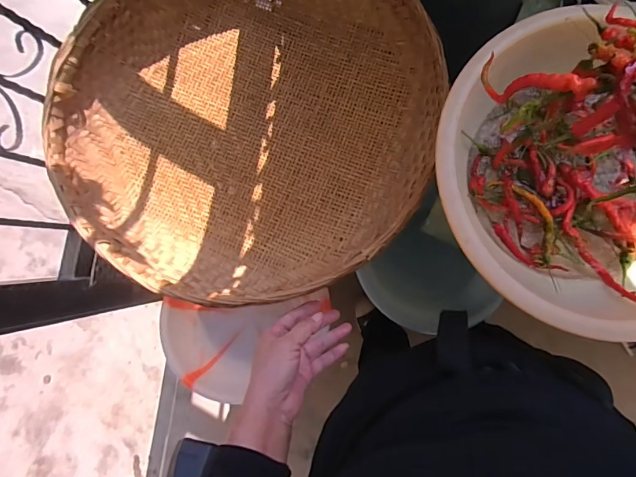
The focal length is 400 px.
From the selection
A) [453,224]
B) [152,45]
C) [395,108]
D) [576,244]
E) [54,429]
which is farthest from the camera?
[54,429]

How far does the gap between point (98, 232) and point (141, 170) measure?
4.70 inches

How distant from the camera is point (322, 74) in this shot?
57.9cm

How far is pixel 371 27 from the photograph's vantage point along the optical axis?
0.56 m

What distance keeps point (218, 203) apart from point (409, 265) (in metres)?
0.50

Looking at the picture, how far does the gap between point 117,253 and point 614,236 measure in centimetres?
59.6

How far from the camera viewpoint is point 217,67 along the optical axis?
606 mm

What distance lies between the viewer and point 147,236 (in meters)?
0.57

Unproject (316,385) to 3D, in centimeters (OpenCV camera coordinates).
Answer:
(0.5, 38.8, 113.7)

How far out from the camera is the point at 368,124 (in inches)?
21.95

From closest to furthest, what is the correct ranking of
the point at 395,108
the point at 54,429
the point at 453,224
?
the point at 453,224 → the point at 395,108 → the point at 54,429

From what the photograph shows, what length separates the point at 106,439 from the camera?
130.2cm

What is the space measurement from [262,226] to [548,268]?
37.0cm

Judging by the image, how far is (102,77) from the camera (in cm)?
60.2

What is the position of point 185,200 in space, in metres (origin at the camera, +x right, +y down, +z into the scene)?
(-0.184, -0.059, 0.592)

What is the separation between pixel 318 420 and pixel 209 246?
71.6cm

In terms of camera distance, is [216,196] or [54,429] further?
[54,429]

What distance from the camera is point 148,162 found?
0.61 metres

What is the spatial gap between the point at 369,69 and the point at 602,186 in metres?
0.35

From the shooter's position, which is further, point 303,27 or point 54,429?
point 54,429

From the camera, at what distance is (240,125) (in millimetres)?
595

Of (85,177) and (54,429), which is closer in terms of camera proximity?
(85,177)

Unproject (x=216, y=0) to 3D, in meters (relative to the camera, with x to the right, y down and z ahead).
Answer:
(-0.154, -0.367, 0.597)
